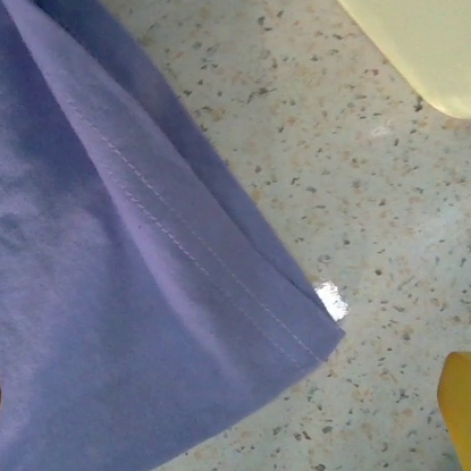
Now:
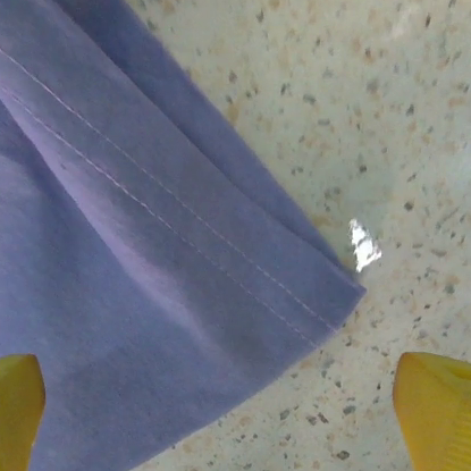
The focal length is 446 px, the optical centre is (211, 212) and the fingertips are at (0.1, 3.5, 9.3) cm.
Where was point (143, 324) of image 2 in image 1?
[175, 349]
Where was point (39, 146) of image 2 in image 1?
[122, 211]
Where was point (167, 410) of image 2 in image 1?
[186, 420]
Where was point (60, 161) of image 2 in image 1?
[138, 223]
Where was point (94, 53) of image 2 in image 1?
[171, 151]
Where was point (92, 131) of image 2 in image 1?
[163, 203]
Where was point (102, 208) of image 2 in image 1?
[163, 258]
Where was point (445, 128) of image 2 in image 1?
[406, 217]
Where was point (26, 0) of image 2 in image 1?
[133, 115]
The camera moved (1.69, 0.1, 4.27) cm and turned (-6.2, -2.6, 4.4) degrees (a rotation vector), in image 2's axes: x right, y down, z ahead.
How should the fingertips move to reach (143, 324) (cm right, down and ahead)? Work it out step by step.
In image 1: (175, 349)
Lens distortion: small
With the camera's turn undone = (175, 349) rotated by (6.2, 2.6, -4.4) degrees = (204, 299)
Shift in x = 204 − 143 = 61 px
Pixels from centre = 204 − 211 = -7 px
Depth = (focal length × move right − pixels from centre × move ahead) / shift = (446 × 1.69 − (-7) × 4.27) / 61 = (753.74 − (-29.89)) / 61 = 783.63 / 61 = 12.8 cm
Right of the camera = (x − centre x) × depth / focal length = (143 − 211) × 12.8 / 446 = -2.0 cm
Down from the camera = (y − centre y) × depth / focal length = (324 − 212) × 12.8 / 446 = 3.2 cm
From the fingertips = (right, down, depth) − fingertips = (-2.0, 3.2, 12.8) − (0.1, 3.5, 9.3) = (-2.1, -0.3, 3.5) cm
Between the fingers? no
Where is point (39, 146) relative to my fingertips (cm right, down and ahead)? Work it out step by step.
In image 1: (122, 211)
Lens distortion: small
With the camera's turn undone = (122, 211) rotated by (6.2, 2.6, -4.4) degrees = (141, 169)
Shift in x = 141 − 39 = 102 px
Pixels from centre = 141 − 211 = -70 px
Depth = (focal length × move right − pixels from centre × move ahead) / shift = (446 × 1.69 − (-70) × 4.27) / 102 = (753.74 − (-298.9)) / 102 = 1052.64 / 102 = 10.3 cm
Right of the camera = (x − centre x) × depth / focal length = (39 − 211) × 10.3 / 446 = -4.0 cm
Down from the camera = (y − centre y) × depth / focal length = (146 − 212) × 10.3 / 446 = -1.5 cm
From the fingertips = (right, down, depth) − fingertips = (-4.0, -1.5, 10.3) − (0.1, 3.5, 9.3) = (-4.1, -5.0, 1.0) cm
Between the fingers? no
